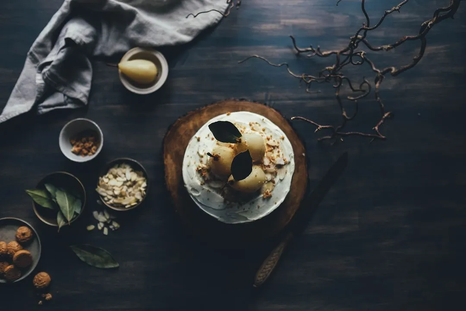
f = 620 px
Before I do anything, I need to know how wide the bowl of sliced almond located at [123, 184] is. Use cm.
approximately 9.0 centimeters

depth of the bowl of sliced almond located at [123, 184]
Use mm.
approximately 1053 millimeters

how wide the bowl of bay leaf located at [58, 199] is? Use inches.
approximately 3.7 inches

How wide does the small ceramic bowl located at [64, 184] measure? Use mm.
approximately 93 millimeters

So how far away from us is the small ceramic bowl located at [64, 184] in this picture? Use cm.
approximately 105.1 centimeters

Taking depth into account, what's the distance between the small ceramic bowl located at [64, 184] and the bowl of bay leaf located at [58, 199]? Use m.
approximately 0.031 meters

